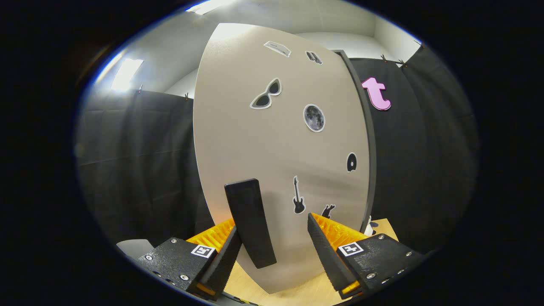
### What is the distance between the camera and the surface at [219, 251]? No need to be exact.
7 cm

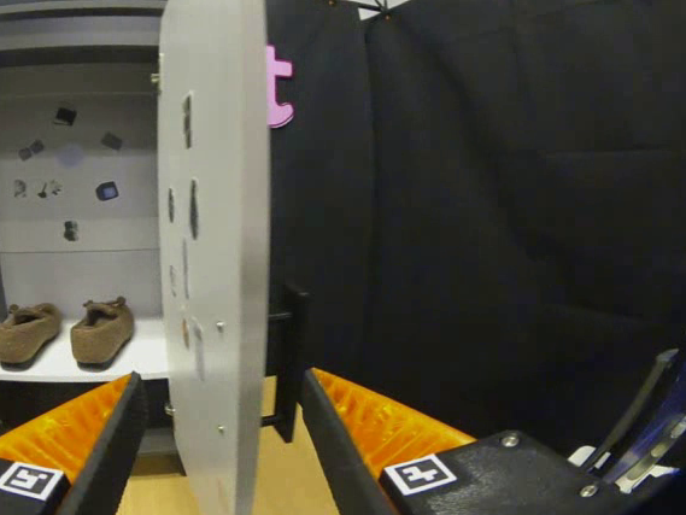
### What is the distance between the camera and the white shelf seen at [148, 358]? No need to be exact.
60 cm

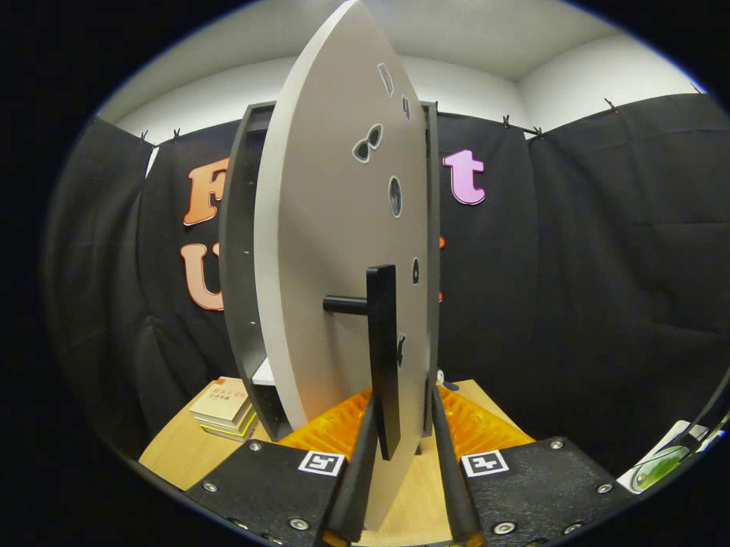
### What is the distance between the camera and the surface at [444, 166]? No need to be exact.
26 cm

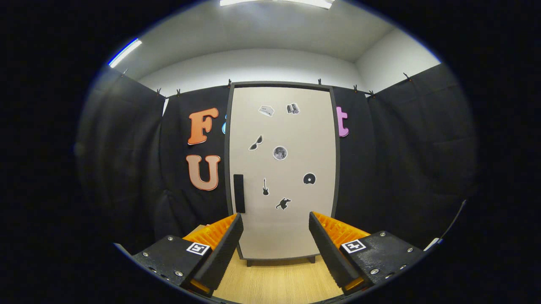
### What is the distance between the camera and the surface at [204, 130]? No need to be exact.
92 cm

